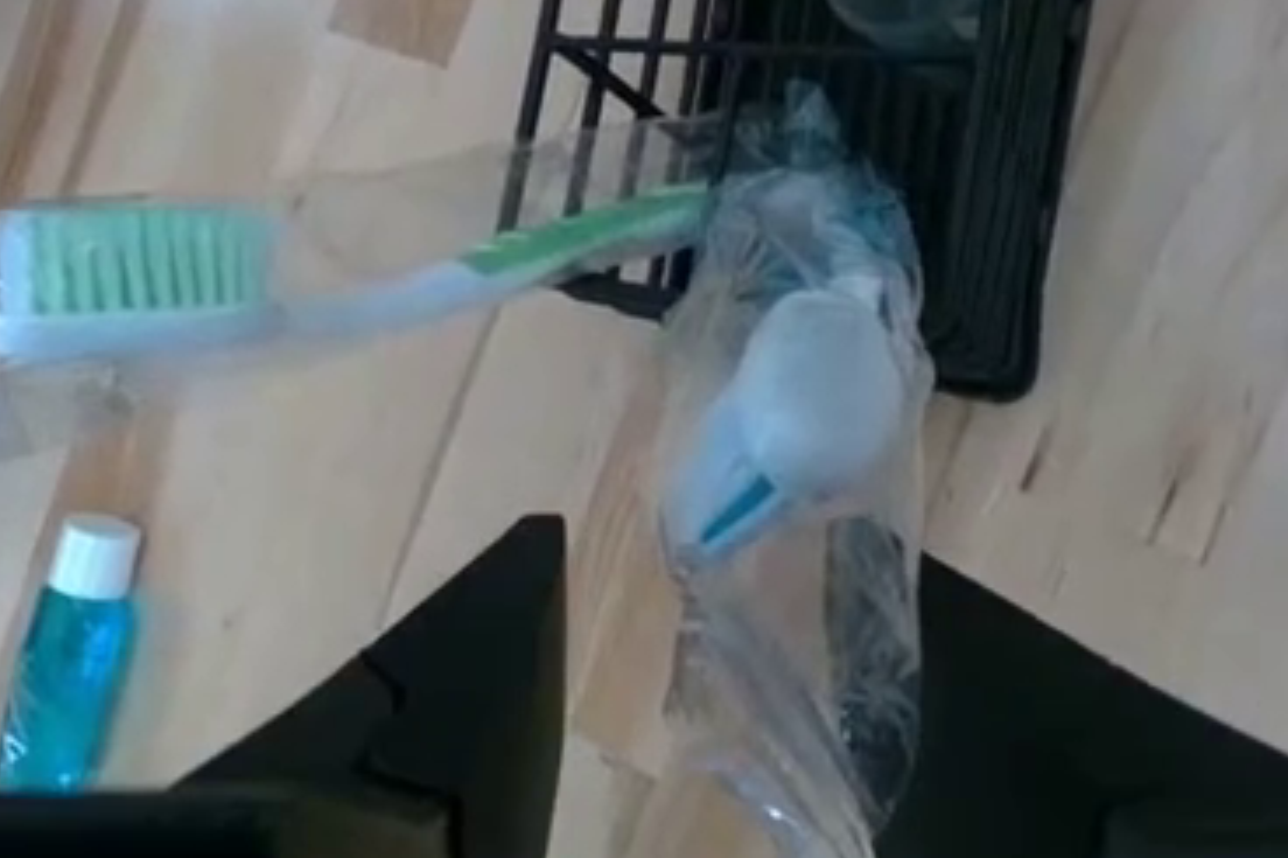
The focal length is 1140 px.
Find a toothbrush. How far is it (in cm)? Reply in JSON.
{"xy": [134, 278], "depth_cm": 11.4}
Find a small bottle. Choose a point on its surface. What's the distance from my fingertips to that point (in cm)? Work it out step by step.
Where the fingertips would meet: pixel (698, 562), depth ≈ 10.9 cm
Small bottle: pixel (78, 642), depth ≈ 33.7 cm
Ahead = object depth − fingertip depth = 33.7 − 10.9 = 22.8 cm
Right of the fingertips ≈ -16.2 cm
Down from the fingertips ≈ 6.3 cm
Straight-line distance = √(ahead² + right² + down²) = √(22.8² + (-16.2)² + 6.3²) = 28.7 cm
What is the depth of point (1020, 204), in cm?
23.8
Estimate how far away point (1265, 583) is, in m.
0.224
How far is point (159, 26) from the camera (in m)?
0.366
